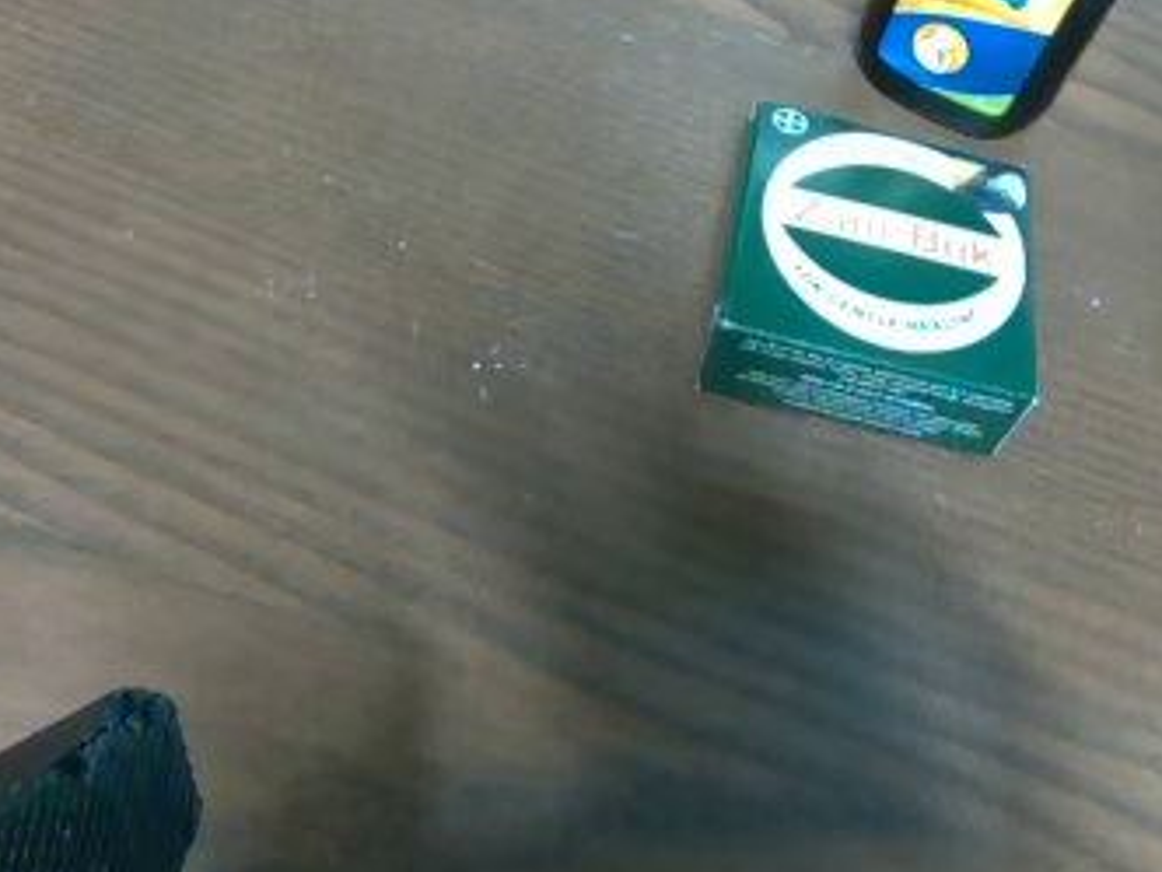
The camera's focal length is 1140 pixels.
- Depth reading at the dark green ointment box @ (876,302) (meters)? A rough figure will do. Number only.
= 0.22
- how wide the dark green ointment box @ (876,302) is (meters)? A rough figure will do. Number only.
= 0.06
